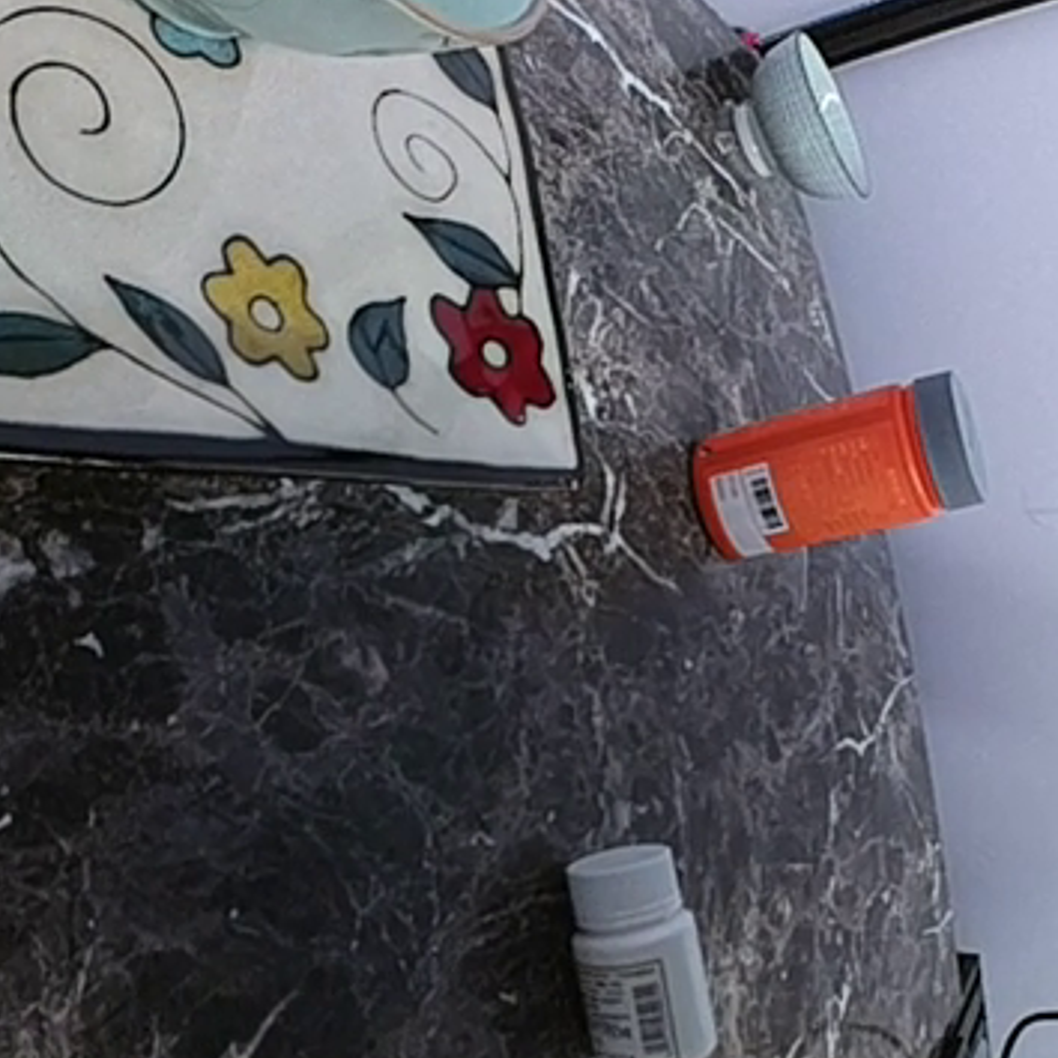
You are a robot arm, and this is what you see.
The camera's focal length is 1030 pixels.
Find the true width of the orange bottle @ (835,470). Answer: 2.0 inches, roughly.
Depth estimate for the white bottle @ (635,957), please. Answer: 10.0 inches or so.
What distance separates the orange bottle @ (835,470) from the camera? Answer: I'd estimate 14.2 inches.
